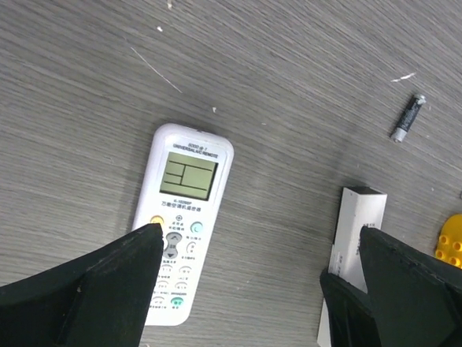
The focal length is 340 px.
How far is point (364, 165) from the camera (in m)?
0.284
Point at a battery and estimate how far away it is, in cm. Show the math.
Position in the image: (417, 102)
Opposite edges: (394, 141), (421, 95)
Span in the image = √((421 − 394)² + (141 − 95)²) = 53 px
Physical span ≈ 4.4 cm
Distance from the camera = focal length × physical span / span in the image = 340 × 4.4 / 53 = 28.2 cm
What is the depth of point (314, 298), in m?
0.303
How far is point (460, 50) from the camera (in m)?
0.291
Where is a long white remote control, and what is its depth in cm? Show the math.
Position in the image: (190, 158)
Opposite edges: (134, 217), (209, 237)
Span in the image = √((209 − 134)² + (237 − 217)²) = 78 px
Physical span ≈ 4.8 cm
Distance from the camera = focal length × physical span / span in the image = 340 × 4.8 / 78 = 20.9 cm
